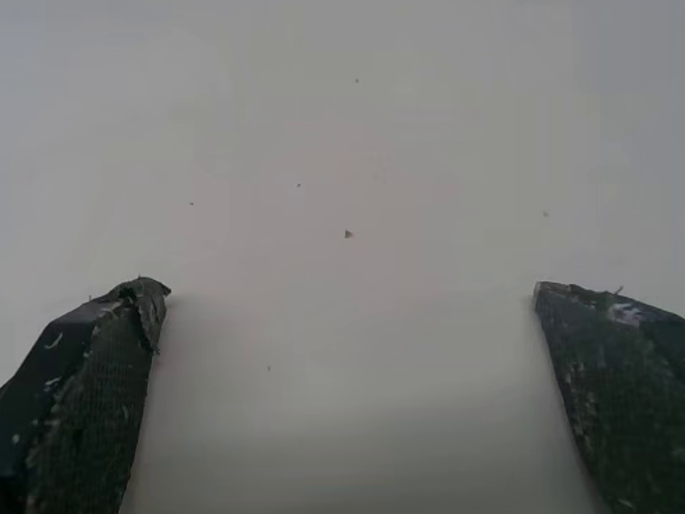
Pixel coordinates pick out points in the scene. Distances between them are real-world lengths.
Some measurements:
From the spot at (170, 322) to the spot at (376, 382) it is 4.1 cm.
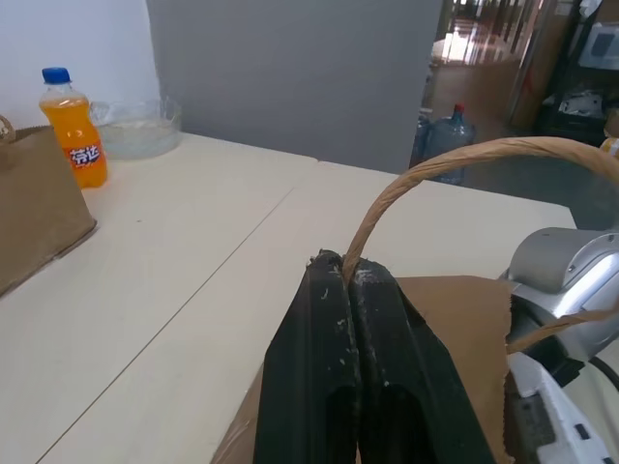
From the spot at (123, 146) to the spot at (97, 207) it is 15.7 cm.
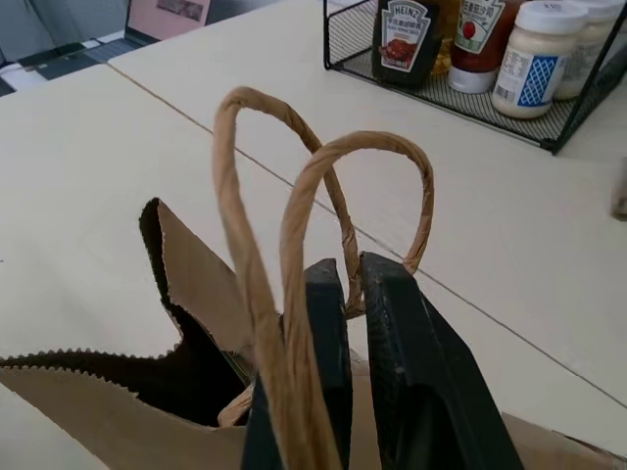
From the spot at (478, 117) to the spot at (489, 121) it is 1.2 cm.
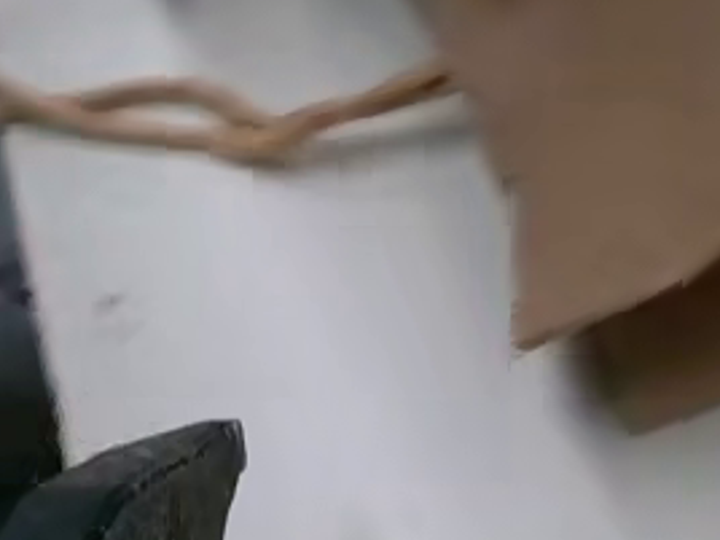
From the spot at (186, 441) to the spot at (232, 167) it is 9.6 cm.
